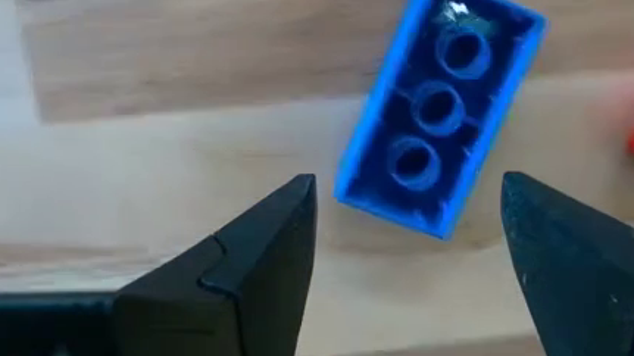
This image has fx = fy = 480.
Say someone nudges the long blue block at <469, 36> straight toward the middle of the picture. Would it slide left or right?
left
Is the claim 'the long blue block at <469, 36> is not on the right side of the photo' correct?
no
